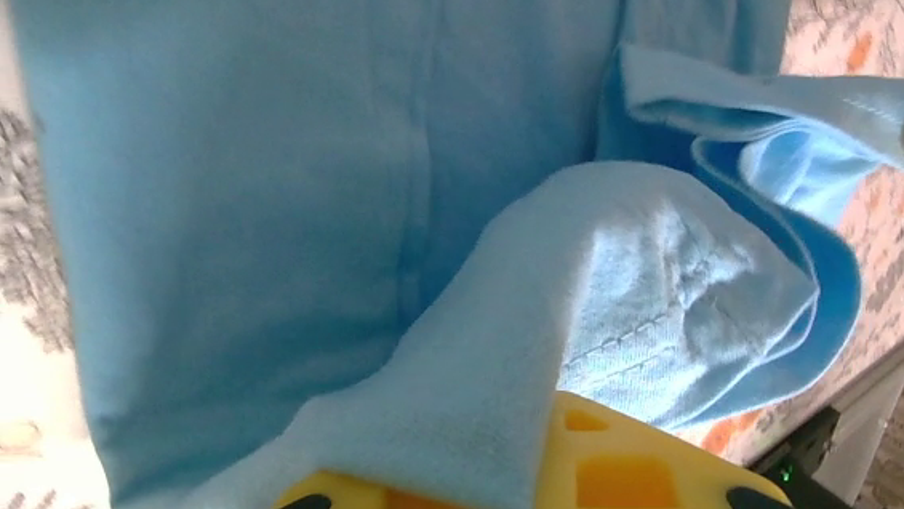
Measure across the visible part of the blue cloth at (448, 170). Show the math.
Physical size ≈ 21.0 cm
Opposite edges: (45, 170), (864, 170)
Size in the image = 864 − 45 = 819 px
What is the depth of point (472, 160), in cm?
17.7
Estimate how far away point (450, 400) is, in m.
0.071
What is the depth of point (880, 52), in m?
0.327
